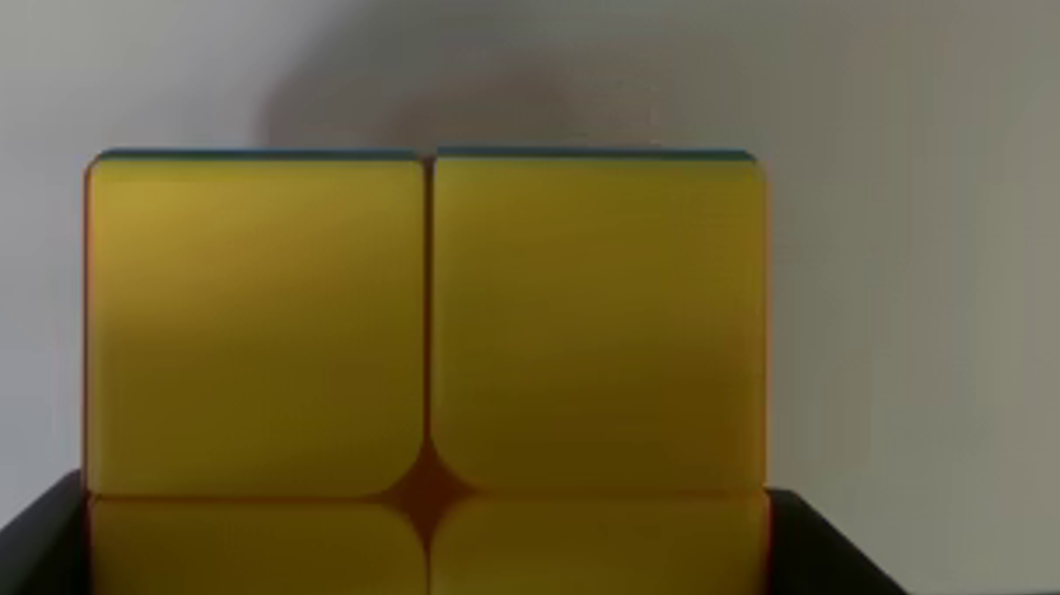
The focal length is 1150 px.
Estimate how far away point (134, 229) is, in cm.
8.3
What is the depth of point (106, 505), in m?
0.082
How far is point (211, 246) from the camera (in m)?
0.083
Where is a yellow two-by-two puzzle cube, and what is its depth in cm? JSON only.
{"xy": [386, 320], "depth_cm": 8.3}
